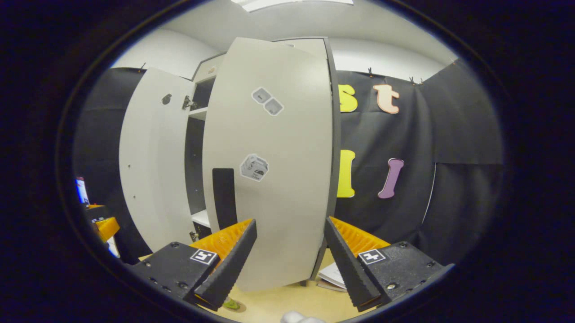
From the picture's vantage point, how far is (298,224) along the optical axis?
1.013 ft

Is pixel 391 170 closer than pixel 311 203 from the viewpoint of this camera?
No

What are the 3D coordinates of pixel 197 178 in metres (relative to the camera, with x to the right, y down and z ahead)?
(-0.370, 0.063, 0.504)

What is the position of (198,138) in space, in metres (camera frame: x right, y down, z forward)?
(-0.359, -0.121, 0.488)

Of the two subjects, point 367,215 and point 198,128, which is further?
point 367,215

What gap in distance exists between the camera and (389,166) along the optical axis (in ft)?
2.437

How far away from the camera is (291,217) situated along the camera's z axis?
30.6cm

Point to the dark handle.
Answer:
[223, 197]

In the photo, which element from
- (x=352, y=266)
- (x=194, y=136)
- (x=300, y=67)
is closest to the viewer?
(x=352, y=266)

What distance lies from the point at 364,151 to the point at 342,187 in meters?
0.283

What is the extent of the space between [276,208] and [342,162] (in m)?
0.645

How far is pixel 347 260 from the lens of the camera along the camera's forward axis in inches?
2.77

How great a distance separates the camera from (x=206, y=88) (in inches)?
18.01

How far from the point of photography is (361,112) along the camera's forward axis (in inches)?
30.78

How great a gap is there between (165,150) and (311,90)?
47.5 centimetres

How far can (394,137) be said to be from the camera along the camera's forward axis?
71.6 cm

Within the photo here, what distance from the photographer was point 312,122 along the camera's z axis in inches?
11.34

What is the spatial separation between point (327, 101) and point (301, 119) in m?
0.081
